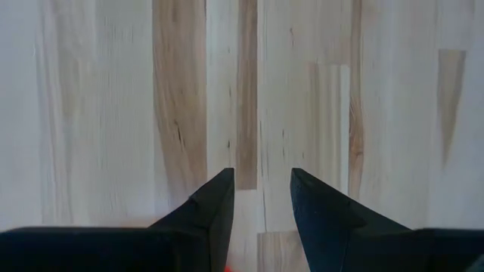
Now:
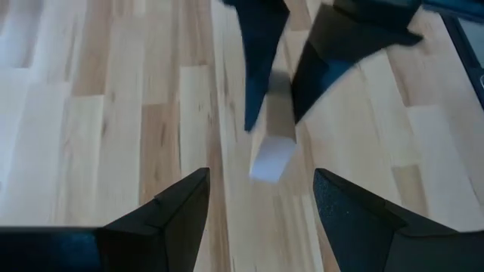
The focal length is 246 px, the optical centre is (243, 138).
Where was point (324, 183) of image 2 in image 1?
on the gripper
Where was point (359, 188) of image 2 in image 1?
on the gripper
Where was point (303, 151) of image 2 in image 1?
[351, 16]
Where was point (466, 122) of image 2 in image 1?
out of view
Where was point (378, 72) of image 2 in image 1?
out of view
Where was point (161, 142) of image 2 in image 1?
out of view
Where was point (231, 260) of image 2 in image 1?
[259, 125]
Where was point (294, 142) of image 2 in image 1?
moved
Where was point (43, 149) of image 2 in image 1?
out of view
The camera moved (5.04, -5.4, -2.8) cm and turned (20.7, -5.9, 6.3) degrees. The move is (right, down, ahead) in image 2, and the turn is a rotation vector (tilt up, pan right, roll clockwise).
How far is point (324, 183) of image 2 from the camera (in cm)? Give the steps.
In image 1: it moves with the camera, so can't triangulate
Depth by eye ≈ 9.6 cm
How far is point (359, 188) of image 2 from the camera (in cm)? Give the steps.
In image 1: it moves with the camera, so can't triangulate
Depth by eye ≈ 8.5 cm
